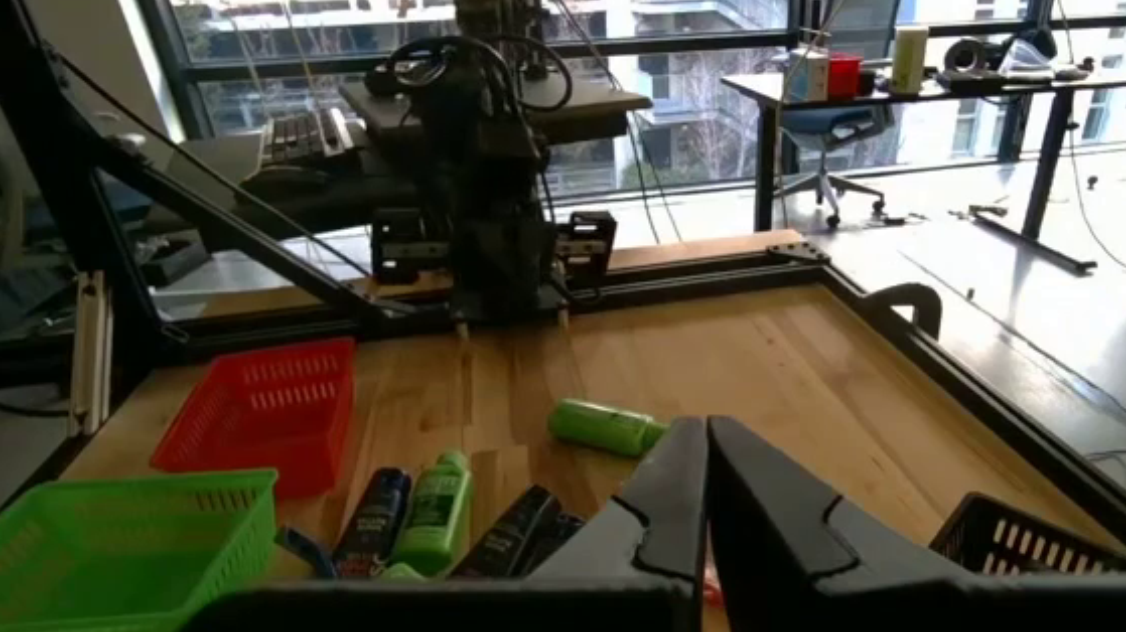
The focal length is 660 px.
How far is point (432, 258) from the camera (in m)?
0.481
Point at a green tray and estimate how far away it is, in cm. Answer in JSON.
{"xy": [121, 550], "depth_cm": 42.2}
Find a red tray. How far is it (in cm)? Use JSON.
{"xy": [264, 415], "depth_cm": 56.1}
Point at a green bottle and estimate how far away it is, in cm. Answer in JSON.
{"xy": [430, 544], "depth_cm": 40.1}
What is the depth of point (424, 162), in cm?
52.7
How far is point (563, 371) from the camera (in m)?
0.620
